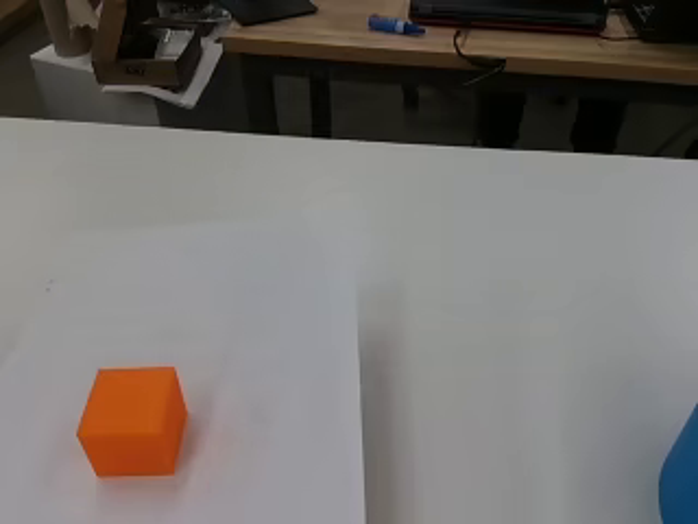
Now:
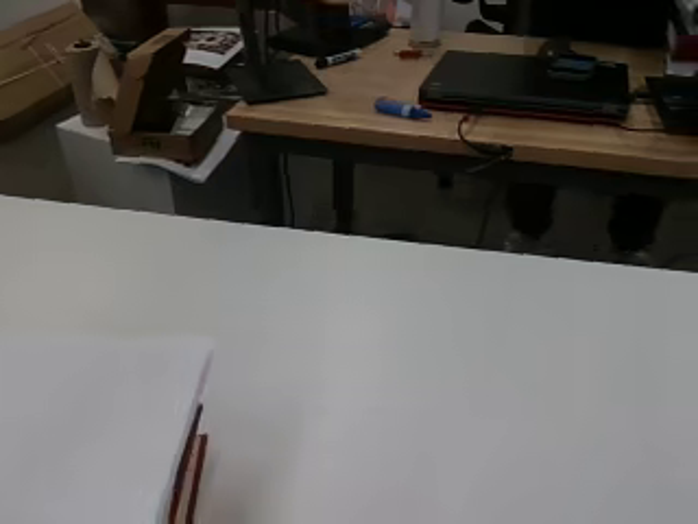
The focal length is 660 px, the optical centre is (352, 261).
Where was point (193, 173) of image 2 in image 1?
[181, 99]
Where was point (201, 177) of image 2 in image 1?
[191, 103]
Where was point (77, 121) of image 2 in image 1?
[50, 51]
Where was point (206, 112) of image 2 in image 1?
[186, 36]
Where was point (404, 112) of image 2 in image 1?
[398, 28]
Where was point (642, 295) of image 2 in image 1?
[655, 178]
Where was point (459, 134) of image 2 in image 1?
[455, 48]
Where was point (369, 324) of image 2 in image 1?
[430, 215]
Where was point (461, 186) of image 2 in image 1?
[427, 105]
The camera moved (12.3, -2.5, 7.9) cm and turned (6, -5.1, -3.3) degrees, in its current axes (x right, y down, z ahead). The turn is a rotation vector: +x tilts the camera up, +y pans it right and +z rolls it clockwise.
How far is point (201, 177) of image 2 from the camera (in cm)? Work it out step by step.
Same point in image 1: (191, 103)
Lens distortion: small
Corrected for the turn = (191, 103) rotated by (-6, 5.1, 3.3) degrees = (262, 170)
Parallax in x = 262 - 201 = 61 px
Pixels from centre = 262 - 352 = -90 px
Depth = (focal length * move right - pixels from centre * move ahead) / parallax = (660 * 12.3 - (-90) * 7.9) / 61 = (8118 - (-711)) / 61 = 8829 / 61 = 144.7 cm
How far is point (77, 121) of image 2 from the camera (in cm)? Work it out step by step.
Same point in image 1: (50, 51)
Lens distortion: small
Corrected for the turn = (50, 51) rotated by (-6, 5.1, 3.3) degrees = (135, 117)
Parallax in x = 135 - 77 = 58 px
Pixels from centre = 135 - 352 = -217 px
Depth = (focal length * move right - pixels from centre * move ahead) / parallax = (660 * 12.3 - (-217) * 7.9) / 58 = (8118 - (-1714.3)) / 58 = 9832.3 / 58 = 169.5 cm
